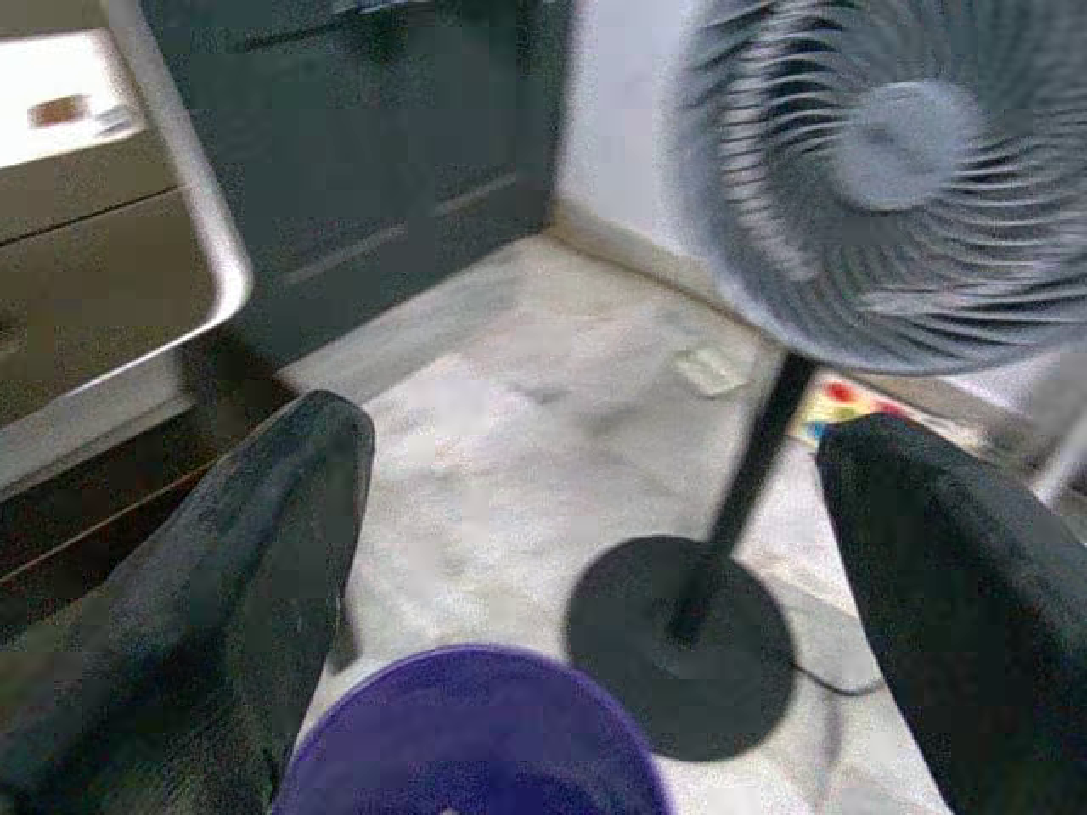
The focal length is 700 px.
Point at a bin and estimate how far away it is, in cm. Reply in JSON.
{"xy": [478, 741], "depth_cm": 59.9}
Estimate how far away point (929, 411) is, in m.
1.179
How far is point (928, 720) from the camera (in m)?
0.077
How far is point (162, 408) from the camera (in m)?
0.502
